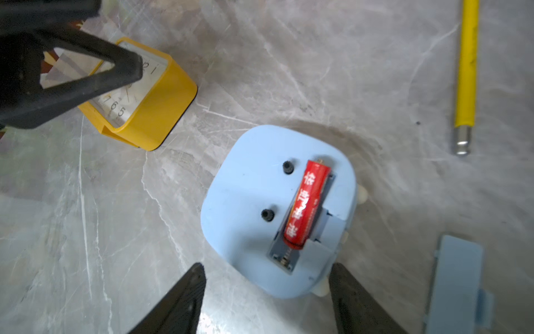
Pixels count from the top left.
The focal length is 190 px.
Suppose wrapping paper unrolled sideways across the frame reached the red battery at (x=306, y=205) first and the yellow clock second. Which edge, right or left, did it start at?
right
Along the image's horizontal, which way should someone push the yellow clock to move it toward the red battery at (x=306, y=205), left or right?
right
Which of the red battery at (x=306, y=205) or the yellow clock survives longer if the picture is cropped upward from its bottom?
the yellow clock
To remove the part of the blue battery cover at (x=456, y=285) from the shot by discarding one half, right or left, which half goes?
right
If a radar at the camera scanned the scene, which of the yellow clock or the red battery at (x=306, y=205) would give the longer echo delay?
the yellow clock
